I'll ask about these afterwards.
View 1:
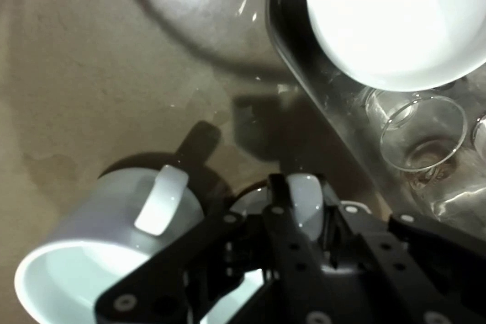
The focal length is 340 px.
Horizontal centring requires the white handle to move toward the right.
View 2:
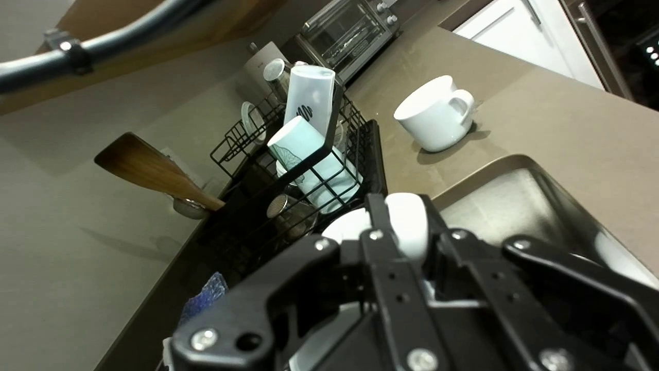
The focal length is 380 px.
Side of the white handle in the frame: right.
